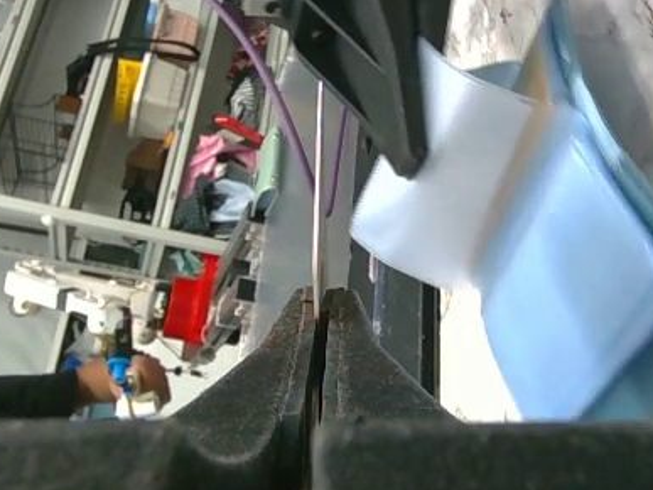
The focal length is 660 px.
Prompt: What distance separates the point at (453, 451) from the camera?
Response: Its depth is about 3.3 centimetres.

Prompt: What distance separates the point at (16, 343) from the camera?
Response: Its depth is about 255.6 centimetres.

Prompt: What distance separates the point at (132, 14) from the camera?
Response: Its depth is about 251.7 centimetres.

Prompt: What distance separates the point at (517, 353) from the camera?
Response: Its depth is about 22.9 centimetres.

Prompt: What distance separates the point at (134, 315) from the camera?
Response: Its depth is about 118.2 centimetres.

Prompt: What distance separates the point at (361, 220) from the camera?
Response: Its depth is about 26.5 centimetres.

